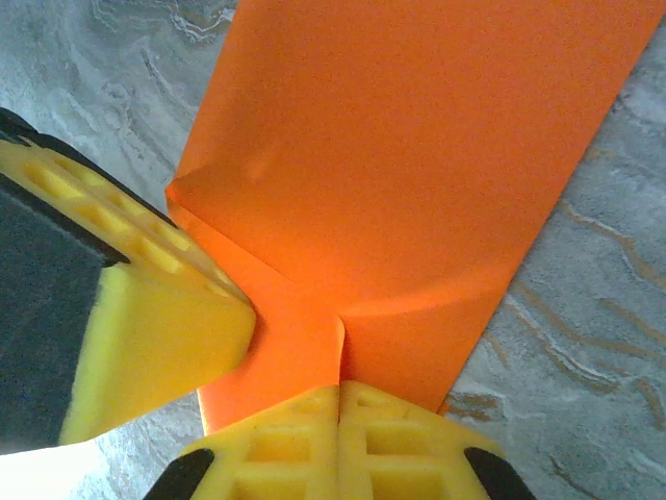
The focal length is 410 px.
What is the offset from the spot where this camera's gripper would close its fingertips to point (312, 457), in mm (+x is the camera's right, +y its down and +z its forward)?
(-4, -4, -31)

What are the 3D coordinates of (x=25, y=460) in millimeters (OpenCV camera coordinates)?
(-128, 87, 167)

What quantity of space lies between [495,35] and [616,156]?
3.3cm

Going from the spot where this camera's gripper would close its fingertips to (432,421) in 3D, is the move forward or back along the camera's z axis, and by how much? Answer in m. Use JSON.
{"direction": "back", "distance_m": 0.021}

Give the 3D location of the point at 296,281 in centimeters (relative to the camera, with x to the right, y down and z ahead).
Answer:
(-1.0, 0.8, 10.3)

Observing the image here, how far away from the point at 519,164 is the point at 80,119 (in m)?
0.154

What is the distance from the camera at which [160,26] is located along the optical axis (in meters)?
0.130

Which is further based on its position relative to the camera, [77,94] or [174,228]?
[77,94]

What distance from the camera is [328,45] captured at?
99 mm

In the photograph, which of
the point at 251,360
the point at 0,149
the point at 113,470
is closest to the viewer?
the point at 0,149

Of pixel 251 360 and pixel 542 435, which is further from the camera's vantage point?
pixel 251 360

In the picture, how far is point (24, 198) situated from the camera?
0.065 meters

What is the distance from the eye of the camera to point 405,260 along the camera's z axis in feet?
0.293

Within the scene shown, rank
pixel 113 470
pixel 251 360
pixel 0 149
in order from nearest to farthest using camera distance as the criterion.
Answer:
pixel 0 149
pixel 251 360
pixel 113 470

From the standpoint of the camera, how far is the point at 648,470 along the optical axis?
0.069 metres

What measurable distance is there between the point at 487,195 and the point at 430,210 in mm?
12

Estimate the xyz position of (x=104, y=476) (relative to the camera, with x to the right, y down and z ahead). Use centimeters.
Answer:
(-8.1, 7.9, 14.1)

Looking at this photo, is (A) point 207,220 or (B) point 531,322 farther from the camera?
(A) point 207,220

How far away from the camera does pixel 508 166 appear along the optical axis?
0.080m

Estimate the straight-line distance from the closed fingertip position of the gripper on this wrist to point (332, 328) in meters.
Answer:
0.017

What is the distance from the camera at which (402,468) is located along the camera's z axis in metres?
0.059

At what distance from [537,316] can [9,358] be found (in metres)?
0.094

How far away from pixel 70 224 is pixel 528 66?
8.8 centimetres

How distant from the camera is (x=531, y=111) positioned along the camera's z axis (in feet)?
0.254

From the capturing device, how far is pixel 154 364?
0.078 meters

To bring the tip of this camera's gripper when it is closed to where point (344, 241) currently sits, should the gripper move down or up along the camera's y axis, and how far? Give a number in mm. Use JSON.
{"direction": "up", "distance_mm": 38}

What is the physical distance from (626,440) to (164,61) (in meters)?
0.153
